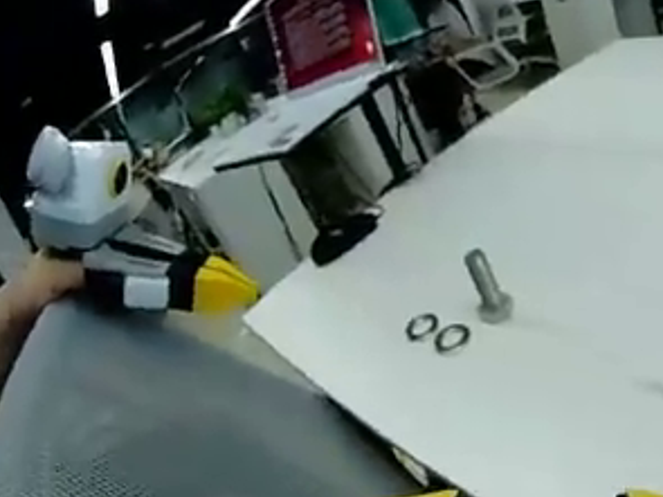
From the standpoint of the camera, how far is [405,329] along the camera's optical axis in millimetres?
475

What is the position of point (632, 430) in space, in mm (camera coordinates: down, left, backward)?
(121, -189, -246)

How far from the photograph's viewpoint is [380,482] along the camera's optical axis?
0.340 m

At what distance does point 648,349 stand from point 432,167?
1.888ft

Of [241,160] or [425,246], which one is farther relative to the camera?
[241,160]

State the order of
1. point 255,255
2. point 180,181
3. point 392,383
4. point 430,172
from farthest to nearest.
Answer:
point 180,181, point 255,255, point 430,172, point 392,383

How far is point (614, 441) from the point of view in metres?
0.249

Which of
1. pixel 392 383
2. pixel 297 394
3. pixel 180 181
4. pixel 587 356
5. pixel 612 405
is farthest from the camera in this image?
pixel 180 181

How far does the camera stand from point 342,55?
0.888 meters

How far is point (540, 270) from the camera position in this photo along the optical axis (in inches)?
17.14

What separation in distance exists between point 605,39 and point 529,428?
3.962m

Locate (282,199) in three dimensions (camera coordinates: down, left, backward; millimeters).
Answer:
(-253, 266, -2474)

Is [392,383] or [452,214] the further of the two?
[452,214]

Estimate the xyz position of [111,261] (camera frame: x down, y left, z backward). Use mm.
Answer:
(6, 172, -335)

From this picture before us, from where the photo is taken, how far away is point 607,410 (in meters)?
0.270

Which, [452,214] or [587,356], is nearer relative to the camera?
[587,356]

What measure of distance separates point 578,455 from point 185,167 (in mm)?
3569

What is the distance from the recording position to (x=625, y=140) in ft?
1.866

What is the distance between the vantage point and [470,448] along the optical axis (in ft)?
1.028

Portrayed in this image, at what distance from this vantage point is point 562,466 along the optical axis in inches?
10.15

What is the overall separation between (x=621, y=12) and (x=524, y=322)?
4.398 meters

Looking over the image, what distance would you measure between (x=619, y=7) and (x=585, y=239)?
14.045 ft

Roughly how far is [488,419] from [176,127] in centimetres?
582.8
